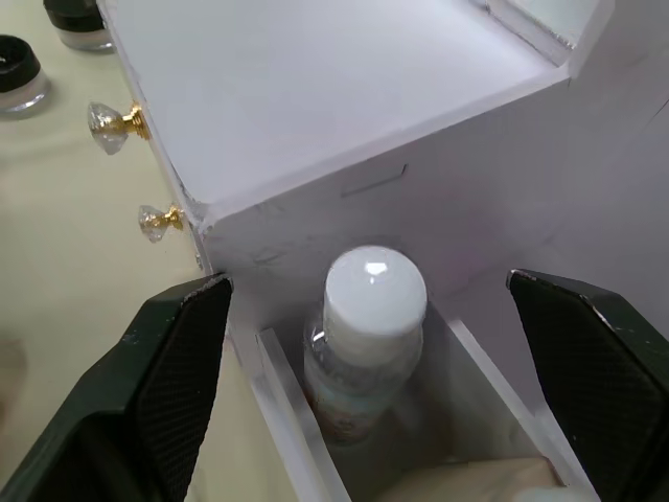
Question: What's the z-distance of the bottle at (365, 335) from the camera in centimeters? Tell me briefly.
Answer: The bottle at (365, 335) sits about 8.3 cm away.

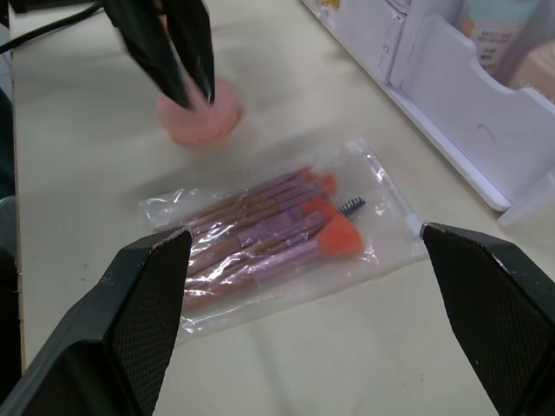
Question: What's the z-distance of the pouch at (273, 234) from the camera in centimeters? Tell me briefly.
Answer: The pouch at (273, 234) sits about 18.3 cm away.

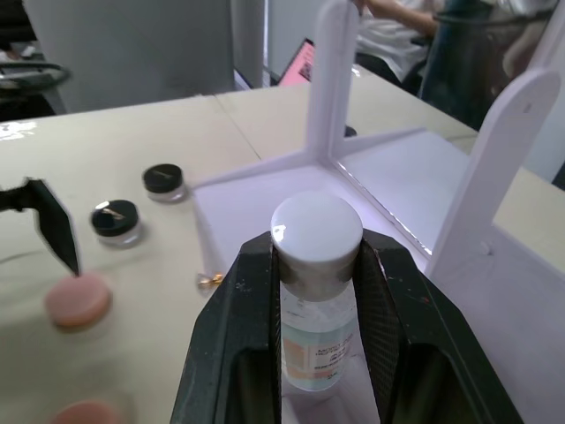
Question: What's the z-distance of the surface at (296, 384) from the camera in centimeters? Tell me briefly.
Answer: The surface at (296, 384) sits about 13.6 cm away.

